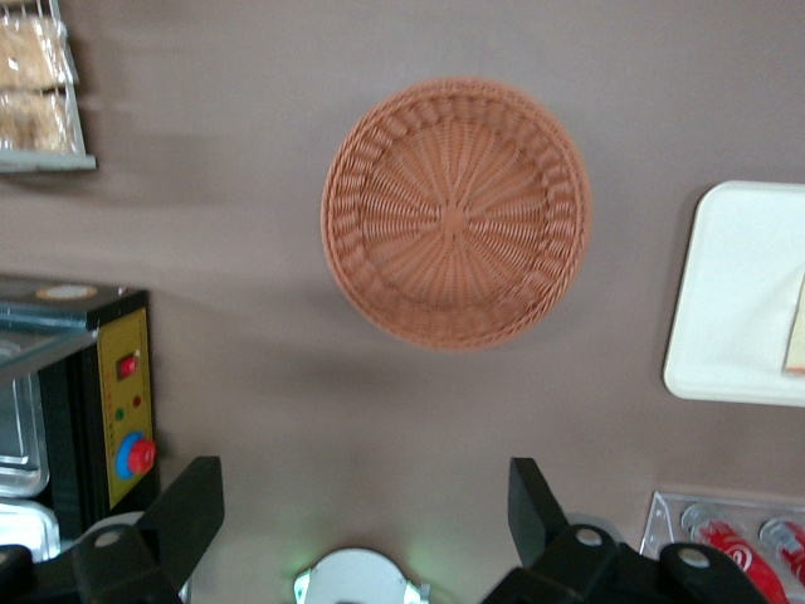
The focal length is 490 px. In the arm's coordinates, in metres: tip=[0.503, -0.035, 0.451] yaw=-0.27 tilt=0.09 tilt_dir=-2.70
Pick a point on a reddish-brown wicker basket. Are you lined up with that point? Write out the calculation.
Reddish-brown wicker basket: at (457, 206)
Spot straight below the gripper: (419, 269)
Error right in the picture: about 0.046 m
Error up in the picture: about 0.074 m
Picture right, in the arm's axes = (cos(yaw), sin(yaw)) = (cos(-0.27), sin(-0.27)) = (0.964, -0.267)
Picture up, in the arm's axes = (-sin(yaw), cos(yaw)) = (0.267, 0.964)
Move = error right * picture right + error up * picture up = 0.046 * (0.964, -0.267) + 0.074 * (0.267, 0.964) = (0.064, 0.059) m
Target = tip + move = (0.503, -0.035) + (0.064, 0.059) = (0.567, 0.024) m
Length of the move = sqrt(0.064^2 + 0.059^2) = 0.087 m
Lined up (within 0.02 m)? 0.087 >= 0.02, so no
